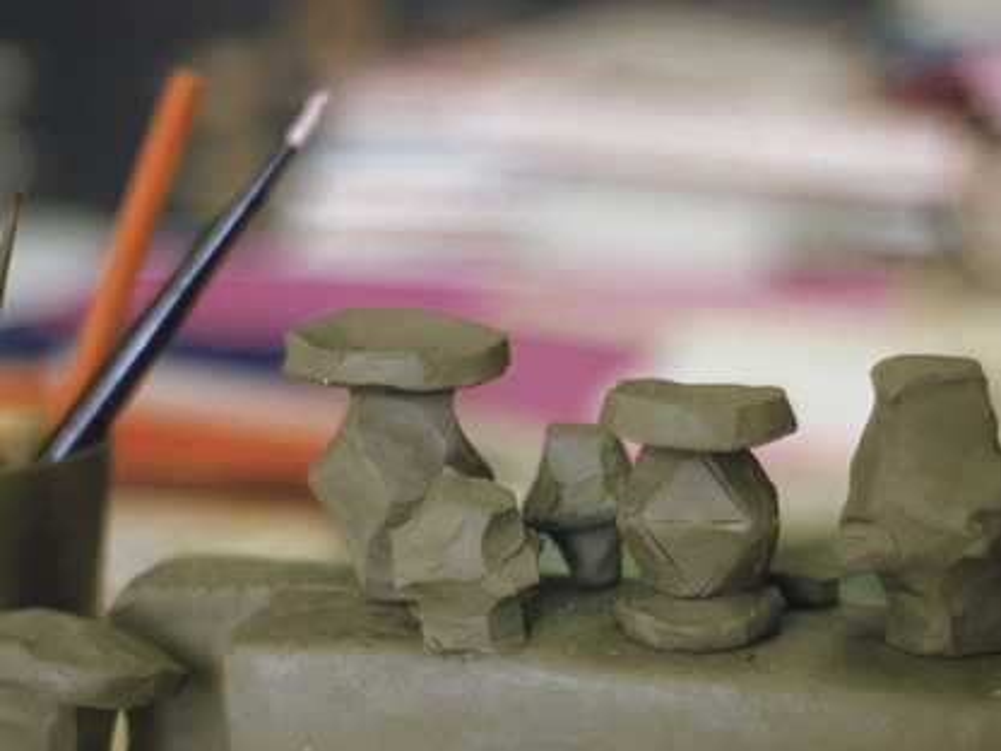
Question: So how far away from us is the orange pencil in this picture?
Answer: 84.1 centimetres

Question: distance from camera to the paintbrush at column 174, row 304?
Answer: 77.1 centimetres

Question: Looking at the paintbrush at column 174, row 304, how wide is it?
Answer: 0.6 centimetres

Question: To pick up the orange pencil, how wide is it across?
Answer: 0.8 centimetres

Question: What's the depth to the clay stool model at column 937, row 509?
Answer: 69.3 centimetres

